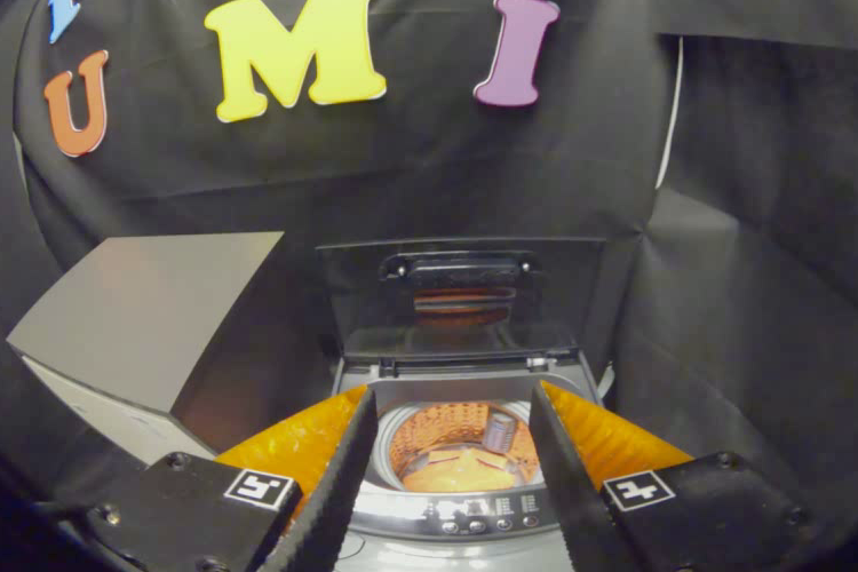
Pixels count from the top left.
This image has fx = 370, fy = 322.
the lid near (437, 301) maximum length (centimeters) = 34
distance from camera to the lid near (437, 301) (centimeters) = 45
